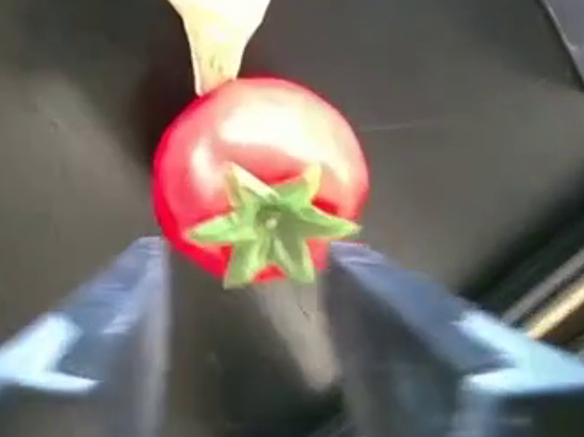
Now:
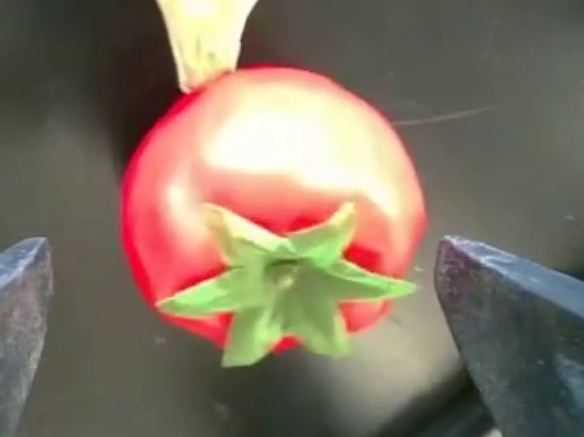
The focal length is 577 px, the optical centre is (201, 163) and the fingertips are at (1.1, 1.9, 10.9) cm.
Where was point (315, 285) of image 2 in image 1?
[290, 227]
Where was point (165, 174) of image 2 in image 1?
[191, 145]
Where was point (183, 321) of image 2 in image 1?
[199, 250]
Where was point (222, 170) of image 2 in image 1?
[231, 142]
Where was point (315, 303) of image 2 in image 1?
[290, 241]
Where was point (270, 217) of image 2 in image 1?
[265, 174]
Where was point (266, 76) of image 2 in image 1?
[260, 84]
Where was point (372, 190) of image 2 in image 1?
[332, 162]
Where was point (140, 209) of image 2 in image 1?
[170, 170]
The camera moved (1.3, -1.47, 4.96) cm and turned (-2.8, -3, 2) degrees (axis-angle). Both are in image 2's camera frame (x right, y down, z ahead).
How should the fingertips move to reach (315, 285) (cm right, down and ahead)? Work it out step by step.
Same point in image 1: (290, 227)
Lens distortion: small
With the camera's turn undone = (290, 227) rotated by (2.8, 3, -2) degrees = (322, 195)
Shift in y = 195 - 285 = -90 px
Pixels from centre = 195 - 163 = 32 px
Depth = (focal length × move down - pixels from centre × move ahead) / shift = (577 × (-1.47) - 32 × 4.96) / (-90) = (-848.19 - 158.72) / (-90) = -1006.91 / (-90) = 11.2 cm
Right of the camera = (x - centre x) × depth / focal length = (315 - 201) × 11.2 / 577 = 2.2 cm
Down from the camera = (y - centre y) × depth / focal length = (285 - 163) × 11.2 / 577 = 2.4 cm
From the fingertips = (right, down, depth) - fingertips = (2.2, 2.4, 11.2) - (1.1, 1.9, 10.9) = (1.1, 0.5, 0.3) cm
Between the fingers? yes
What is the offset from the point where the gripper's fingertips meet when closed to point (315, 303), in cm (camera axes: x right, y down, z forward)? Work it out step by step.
Same point in image 1: (290, 241)
Lens distortion: small
With the camera's turn undone = (290, 241) rotated by (2.8, 3, -2) degrees = (323, 209)
Shift in y = 209 - 303 = -94 px
Pixels from centre = 209 - 163 = 46 px
Depth = (focal length × move down - pixels from centre × move ahead) / shift = (577 × (-1.47) - 46 × 4.96) / (-94) = (-848.19 - 228.16) / (-94) = -1076.35 / (-94) = 11.5 cm
Right of the camera = (x - centre x) × depth / focal length = (315 - 201) × 11.5 / 577 = 2.3 cm
Down from the camera = (y - centre y) × depth / focal length = (303 - 163) × 11.5 / 577 = 2.8 cm
From the fingertips = (right, down, depth) - fingertips = (2.3, 2.8, 11.5) - (1.1, 1.9, 10.9) = (1.2, 0.9, 0.6) cm
Between the fingers? maybe
